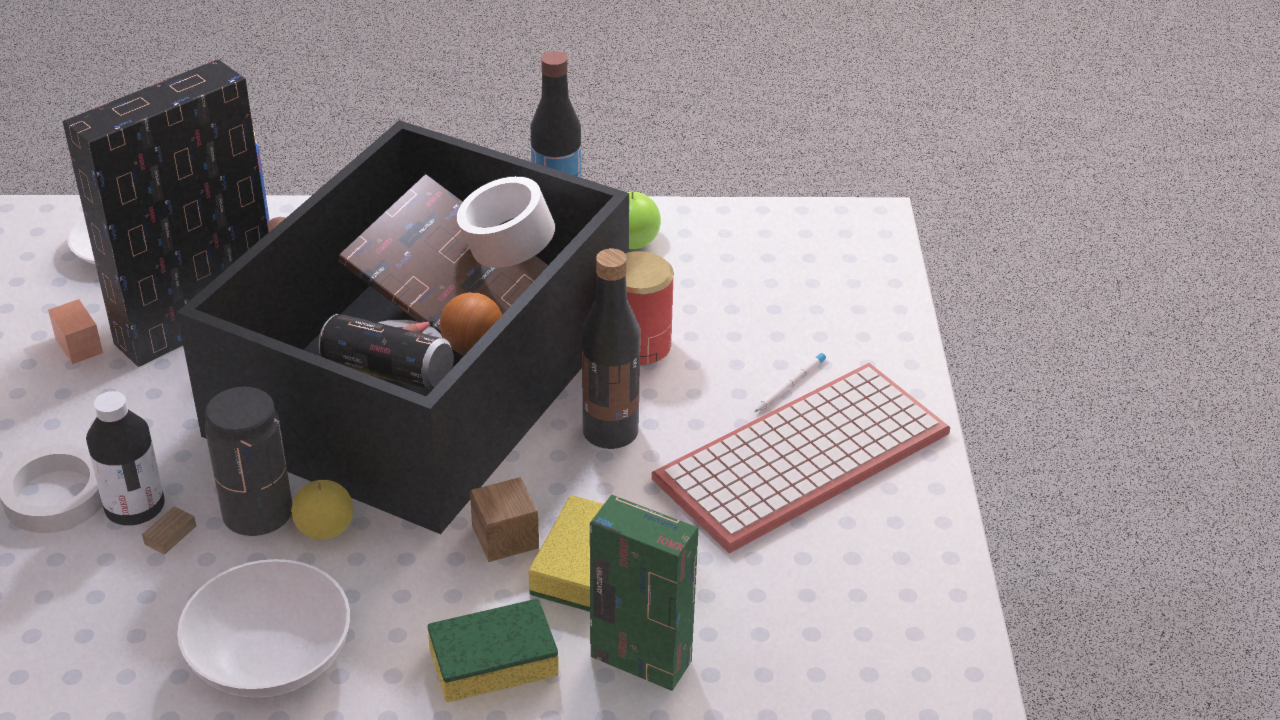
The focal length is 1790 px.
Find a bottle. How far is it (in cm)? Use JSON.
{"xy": [611, 358], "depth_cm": 180.8}
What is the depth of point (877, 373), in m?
1.967
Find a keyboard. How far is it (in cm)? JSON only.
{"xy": [798, 456], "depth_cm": 186.0}
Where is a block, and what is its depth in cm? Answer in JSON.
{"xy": [504, 519], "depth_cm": 173.5}
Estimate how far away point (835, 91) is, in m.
3.775
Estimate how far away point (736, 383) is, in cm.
197.2
